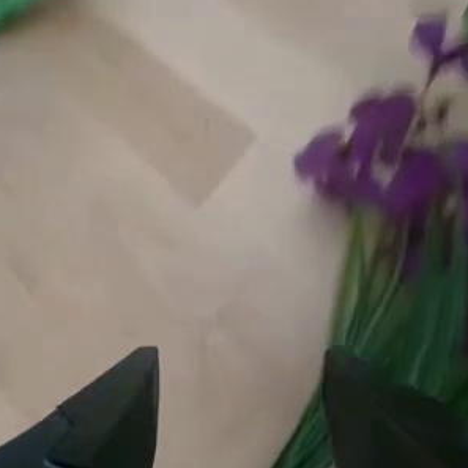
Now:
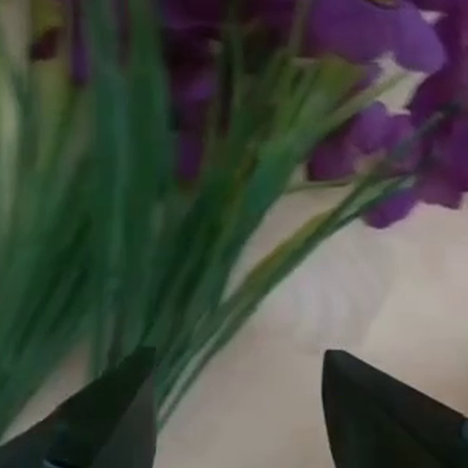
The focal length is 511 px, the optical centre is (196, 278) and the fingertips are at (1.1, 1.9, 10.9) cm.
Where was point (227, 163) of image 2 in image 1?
out of view
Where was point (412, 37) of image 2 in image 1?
out of view
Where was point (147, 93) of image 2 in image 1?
[450, 294]
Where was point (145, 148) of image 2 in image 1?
[445, 321]
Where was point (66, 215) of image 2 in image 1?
[380, 355]
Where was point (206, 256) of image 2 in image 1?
out of view
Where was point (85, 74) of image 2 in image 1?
[408, 276]
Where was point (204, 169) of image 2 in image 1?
out of view
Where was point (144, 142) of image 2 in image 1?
[445, 316]
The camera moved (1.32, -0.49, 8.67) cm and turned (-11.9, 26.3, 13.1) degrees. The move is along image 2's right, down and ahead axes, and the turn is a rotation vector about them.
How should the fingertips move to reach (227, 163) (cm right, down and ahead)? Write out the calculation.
In image 1: out of view, so can't triangulate
Estimated depth ≈ 14.8 cm
Right of the camera = (x - centre x) × depth / focal length = (227 - 196) × 14.8 / 511 = 0.9 cm
Down from the camera = (y - centre y) × depth / focal length = (163 - 278) × 14.8 / 511 = -3.3 cm
Offset = (right, down, depth) - fingertips = (0.9, -3.3, 14.8) - (1.1, 1.9, 10.9) = (-0.2, -5.2, 3.9) cm
Between the fingers? no
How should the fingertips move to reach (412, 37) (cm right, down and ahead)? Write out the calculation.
In image 1: out of view, so can't triangulate
Estimated depth ≈ 9.8 cm
Right of the camera = (x - centre x) × depth / focal length = (412 - 196) × 9.8 / 511 = 4.1 cm
Down from the camera = (y - centre y) × depth / focal length = (37 - 278) × 9.8 / 511 = -4.6 cm
Offset = (right, down, depth) - fingertips = (4.1, -4.6, 9.8) - (1.1, 1.9, 10.9) = (3.0, -6.5, -1.1) cm
Between the fingers? no
